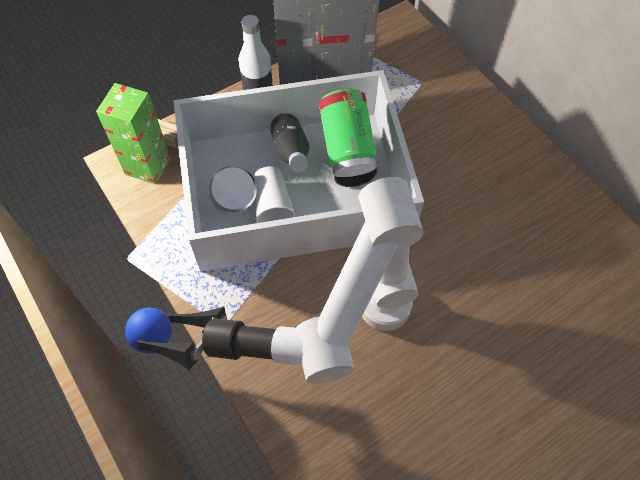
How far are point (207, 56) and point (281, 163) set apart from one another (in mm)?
1412

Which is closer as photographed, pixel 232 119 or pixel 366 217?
pixel 366 217

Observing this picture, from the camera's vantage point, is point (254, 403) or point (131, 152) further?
point (131, 152)

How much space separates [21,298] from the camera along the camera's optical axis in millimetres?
1025

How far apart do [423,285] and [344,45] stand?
0.477 m

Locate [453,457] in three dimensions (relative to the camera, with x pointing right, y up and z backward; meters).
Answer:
(0.210, -0.343, -1.050)

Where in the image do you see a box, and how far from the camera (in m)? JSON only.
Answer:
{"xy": [134, 132], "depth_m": 1.147}

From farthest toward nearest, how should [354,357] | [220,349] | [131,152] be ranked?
[131,152], [354,357], [220,349]

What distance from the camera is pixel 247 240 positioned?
1134 millimetres

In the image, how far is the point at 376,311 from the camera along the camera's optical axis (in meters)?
1.129

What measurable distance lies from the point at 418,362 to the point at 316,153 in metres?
0.461

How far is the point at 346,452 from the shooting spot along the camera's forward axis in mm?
1053

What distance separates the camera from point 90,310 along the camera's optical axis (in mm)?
2061

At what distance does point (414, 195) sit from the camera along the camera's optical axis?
1.147 metres

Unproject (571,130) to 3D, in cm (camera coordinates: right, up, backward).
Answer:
(50.4, 22.0, -133.5)

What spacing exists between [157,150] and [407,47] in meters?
0.597

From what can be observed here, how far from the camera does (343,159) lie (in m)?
1.136

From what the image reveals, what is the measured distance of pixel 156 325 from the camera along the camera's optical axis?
1.009 m
